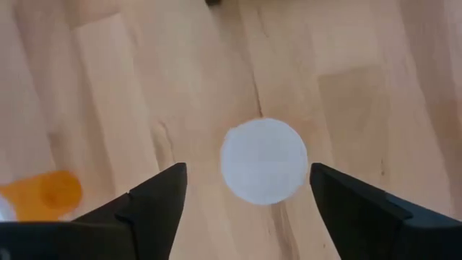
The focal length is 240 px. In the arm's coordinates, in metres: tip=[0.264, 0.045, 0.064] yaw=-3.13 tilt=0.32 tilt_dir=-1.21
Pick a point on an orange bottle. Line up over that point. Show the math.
Orange bottle: pixel (44, 196)
Going straight down, the gripper lands at: (252, 171)
Gap right in the image ~ -0.153 m
Gap up in the image ~ -0.033 m
Image right, in the arm's axes = (cos(yaw), sin(yaw)) = (cos(-3.13), sin(-3.13)) = (-1.000, -0.012)
Image up, in the arm's axes = (-sin(yaw), cos(yaw)) = (0.012, -1.000)
Move = gap right * image right + gap up * image up = -0.153 * (-1.000, -0.012) + (-0.033) * (0.012, -1.000) = (0.153, 0.035) m
New position = tip + move = (0.264, 0.045) + (0.153, 0.035) = (0.417, 0.080) m
Length of the move = sqrt(0.153**2 + 0.035**2) = 0.157 m
Lined up to begin with (within 0.02 m)? 0.157 >= 0.02, so no
